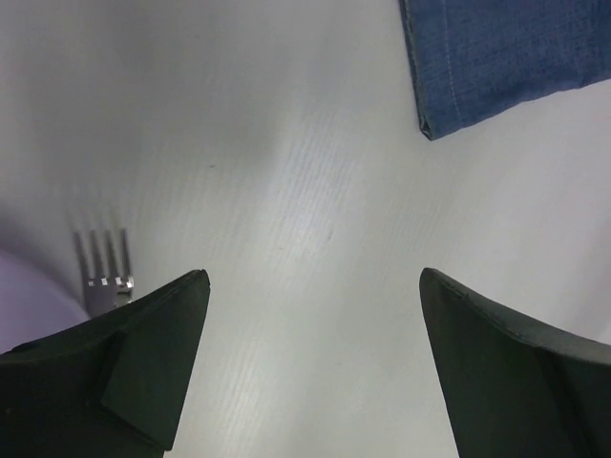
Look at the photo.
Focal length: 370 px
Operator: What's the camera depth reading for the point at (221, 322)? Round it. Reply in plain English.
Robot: Approximately 9 inches.
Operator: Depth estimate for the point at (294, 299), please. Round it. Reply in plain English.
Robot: Looks like 10 inches.
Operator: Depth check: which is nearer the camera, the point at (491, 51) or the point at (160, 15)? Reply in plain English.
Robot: The nearer one is the point at (160, 15).
